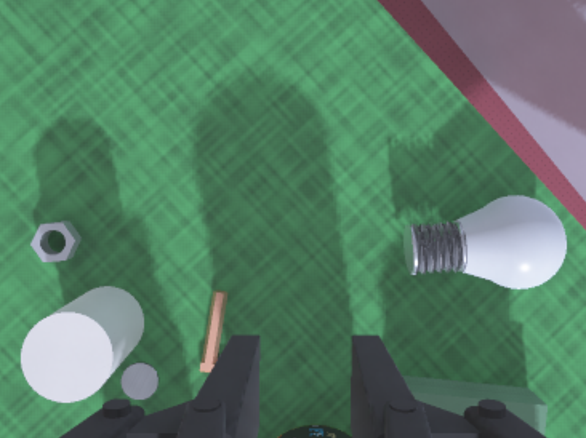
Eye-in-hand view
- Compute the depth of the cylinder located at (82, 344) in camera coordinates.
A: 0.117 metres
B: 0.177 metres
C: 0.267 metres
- C
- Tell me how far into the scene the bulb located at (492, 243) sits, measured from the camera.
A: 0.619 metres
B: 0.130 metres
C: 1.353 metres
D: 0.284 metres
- D
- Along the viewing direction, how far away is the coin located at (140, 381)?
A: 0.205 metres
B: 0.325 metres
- B
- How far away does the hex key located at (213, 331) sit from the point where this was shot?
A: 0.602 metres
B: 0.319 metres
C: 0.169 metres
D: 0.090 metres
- B
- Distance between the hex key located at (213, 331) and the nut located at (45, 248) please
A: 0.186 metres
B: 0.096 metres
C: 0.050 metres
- B
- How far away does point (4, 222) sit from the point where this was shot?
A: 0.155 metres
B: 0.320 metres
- B
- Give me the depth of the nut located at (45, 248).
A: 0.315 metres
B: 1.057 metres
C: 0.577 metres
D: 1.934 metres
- A
